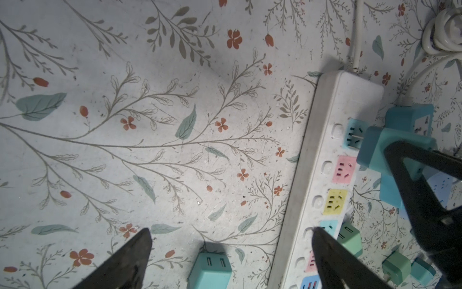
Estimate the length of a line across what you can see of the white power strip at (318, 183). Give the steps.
Actual size: about 8.1 cm
Edges: (294, 176), (350, 192)
Size in pixels = sqrt((350 - 294)^2 + (192 - 176)^2) = 58 px
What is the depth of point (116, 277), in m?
0.068
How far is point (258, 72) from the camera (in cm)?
17.5
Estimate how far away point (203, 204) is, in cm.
18.8
